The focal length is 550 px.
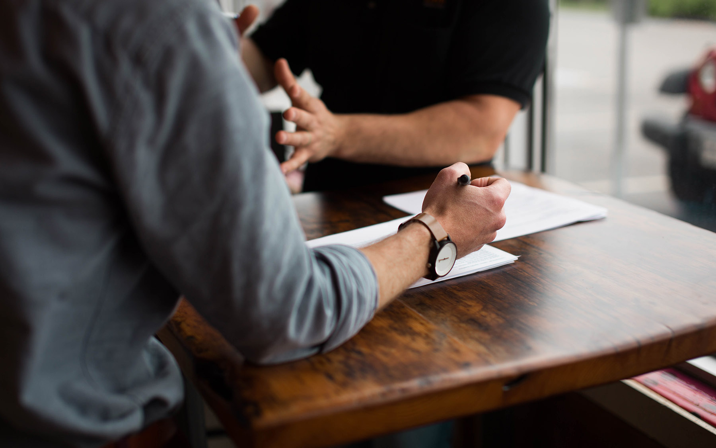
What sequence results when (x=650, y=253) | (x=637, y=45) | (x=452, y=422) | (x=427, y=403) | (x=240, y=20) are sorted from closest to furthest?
(x=427, y=403) → (x=650, y=253) → (x=240, y=20) → (x=452, y=422) → (x=637, y=45)

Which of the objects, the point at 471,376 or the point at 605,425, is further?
the point at 605,425

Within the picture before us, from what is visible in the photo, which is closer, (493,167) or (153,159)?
(153,159)

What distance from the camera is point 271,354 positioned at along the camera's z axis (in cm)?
62

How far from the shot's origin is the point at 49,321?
524 mm

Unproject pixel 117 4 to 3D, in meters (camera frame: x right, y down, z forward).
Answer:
(-0.21, -0.19, 0.48)

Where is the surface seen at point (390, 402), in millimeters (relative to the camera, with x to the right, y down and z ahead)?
(35, 189, 576)

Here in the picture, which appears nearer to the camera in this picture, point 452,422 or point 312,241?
point 312,241

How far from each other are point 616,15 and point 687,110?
0.46 meters

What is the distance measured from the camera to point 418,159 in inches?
55.9

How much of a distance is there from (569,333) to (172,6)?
1.92 ft

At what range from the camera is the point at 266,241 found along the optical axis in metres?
0.54

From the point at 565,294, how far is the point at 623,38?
162 cm

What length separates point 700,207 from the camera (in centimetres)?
165

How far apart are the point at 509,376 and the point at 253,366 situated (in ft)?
0.97

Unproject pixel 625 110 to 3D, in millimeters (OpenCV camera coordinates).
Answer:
(1076, -457, 2191)

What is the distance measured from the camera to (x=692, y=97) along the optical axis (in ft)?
5.98

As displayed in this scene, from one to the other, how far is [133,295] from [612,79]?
103 inches

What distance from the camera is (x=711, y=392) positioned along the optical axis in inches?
55.0

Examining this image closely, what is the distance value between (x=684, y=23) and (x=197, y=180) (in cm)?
185

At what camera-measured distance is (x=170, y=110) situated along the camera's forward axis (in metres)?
0.49

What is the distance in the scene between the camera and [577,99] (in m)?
5.93

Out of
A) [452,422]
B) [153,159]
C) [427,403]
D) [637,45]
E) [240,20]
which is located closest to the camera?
[153,159]
